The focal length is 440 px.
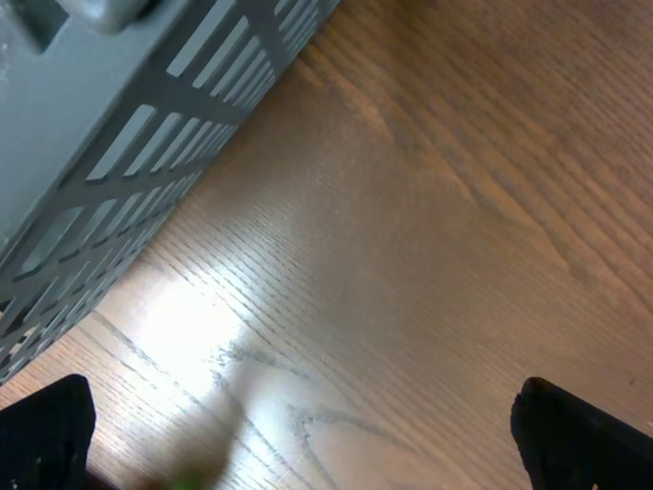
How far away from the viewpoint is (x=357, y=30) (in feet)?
1.018

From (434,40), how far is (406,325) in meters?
0.208

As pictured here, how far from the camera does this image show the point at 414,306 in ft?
1.122

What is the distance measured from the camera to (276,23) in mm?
166

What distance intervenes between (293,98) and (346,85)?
3.9cm

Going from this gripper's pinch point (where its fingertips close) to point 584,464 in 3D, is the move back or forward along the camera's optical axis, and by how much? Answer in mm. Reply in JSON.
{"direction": "back", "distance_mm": 18}

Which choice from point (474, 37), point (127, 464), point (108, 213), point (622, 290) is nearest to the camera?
point (108, 213)

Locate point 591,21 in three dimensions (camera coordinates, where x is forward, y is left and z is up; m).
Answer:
(0.307, -0.178, 0.151)

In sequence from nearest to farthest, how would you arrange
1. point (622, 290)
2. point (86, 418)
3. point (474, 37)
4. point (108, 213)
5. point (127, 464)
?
1. point (86, 418)
2. point (108, 213)
3. point (474, 37)
4. point (622, 290)
5. point (127, 464)

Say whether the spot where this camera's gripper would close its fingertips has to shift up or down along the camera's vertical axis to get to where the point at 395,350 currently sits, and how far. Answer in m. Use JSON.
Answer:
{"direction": "down", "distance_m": 0.048}

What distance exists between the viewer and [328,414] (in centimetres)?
35.8

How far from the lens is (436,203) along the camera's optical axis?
329 mm

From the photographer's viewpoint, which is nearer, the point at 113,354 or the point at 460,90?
the point at 460,90

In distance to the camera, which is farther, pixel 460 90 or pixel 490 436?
pixel 490 436

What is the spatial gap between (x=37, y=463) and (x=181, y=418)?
0.310 metres

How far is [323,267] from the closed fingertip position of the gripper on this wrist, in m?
0.244

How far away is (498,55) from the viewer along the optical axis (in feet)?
1.022

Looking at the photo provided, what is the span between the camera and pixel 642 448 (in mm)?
67

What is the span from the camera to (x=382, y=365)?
0.350 metres

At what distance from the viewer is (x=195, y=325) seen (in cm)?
34.8

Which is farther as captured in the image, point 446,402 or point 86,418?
point 446,402

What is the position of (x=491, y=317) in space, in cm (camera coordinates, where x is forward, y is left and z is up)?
(34.2, -12.5, -5.5)

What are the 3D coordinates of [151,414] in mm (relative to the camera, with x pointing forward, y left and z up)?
(361, 147, -142)

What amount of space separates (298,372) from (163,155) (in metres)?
0.240

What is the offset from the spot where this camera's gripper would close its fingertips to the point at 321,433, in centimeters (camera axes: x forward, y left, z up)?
(26.6, -0.2, -12.0)

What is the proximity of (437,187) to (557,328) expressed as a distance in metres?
0.141

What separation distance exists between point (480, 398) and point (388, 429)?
0.077 m
